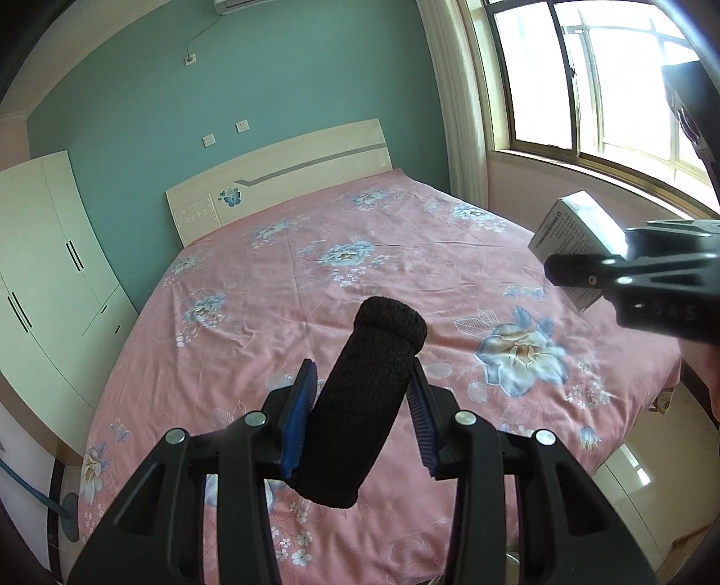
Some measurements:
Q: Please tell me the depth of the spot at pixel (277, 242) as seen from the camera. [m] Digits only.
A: 1.35
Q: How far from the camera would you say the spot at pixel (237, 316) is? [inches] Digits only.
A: 34
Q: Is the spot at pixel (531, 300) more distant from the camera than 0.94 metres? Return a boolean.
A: False
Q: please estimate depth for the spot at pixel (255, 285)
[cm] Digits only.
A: 102
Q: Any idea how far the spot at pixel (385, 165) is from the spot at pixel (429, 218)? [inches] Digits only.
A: 45
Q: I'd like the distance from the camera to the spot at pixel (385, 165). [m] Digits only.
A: 2.06
